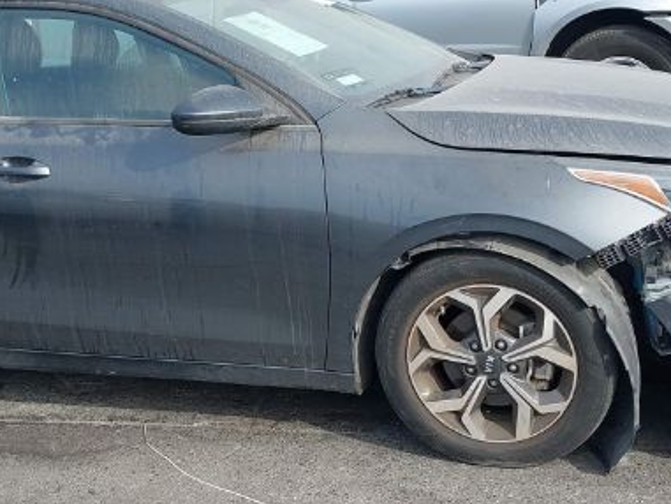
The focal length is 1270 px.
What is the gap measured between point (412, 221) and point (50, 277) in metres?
1.31

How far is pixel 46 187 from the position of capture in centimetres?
429

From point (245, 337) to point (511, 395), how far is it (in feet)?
2.87

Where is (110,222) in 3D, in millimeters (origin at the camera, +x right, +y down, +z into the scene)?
(-757, -97, 4234)

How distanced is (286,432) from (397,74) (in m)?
1.35

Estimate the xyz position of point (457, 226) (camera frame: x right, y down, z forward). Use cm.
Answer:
(36, -8, 390)

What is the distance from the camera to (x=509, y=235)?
3.89 metres

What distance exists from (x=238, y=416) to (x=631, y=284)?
4.78 feet

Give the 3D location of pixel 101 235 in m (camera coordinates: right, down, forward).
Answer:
(-0.79, -0.06, 4.25)

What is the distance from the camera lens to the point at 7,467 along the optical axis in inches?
169

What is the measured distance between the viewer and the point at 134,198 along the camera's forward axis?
419cm

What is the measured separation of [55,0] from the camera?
443 cm

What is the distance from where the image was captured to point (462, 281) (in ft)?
12.9

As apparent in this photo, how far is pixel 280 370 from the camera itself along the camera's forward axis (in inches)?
167

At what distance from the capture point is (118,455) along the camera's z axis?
4352 mm

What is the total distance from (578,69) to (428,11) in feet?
13.9

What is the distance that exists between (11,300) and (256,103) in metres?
1.17

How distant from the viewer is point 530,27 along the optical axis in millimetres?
8809
